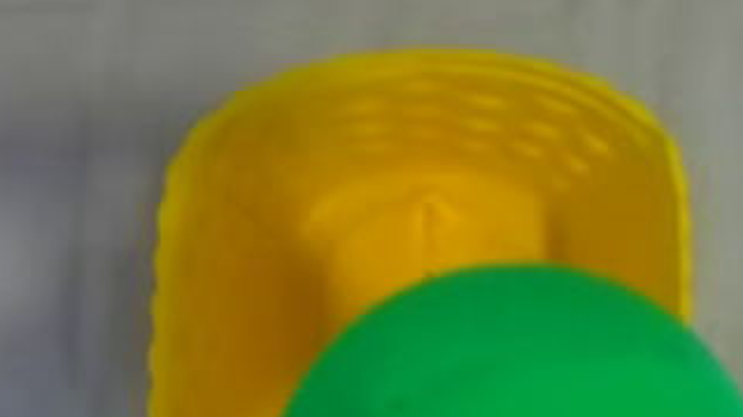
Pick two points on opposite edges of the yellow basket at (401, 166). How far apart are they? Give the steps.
Real size ~ 19.1 cm
Edge pixels: (154, 331), (656, 125)
Size in pixels = sqrt((656 - 154)**2 + (331 - 125)**2) = 543 px
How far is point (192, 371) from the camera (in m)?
0.315
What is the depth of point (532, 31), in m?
0.424
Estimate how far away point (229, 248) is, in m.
0.337
